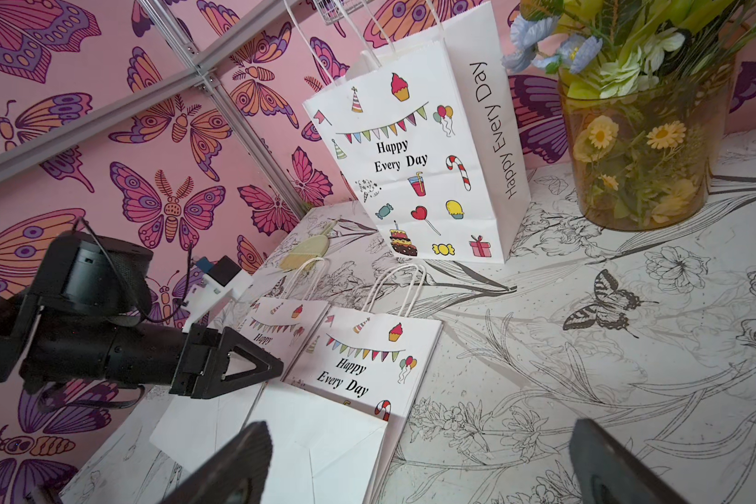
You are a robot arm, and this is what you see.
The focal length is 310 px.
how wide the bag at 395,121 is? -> 24.6 centimetres
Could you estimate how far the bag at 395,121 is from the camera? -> 36.6 centimetres
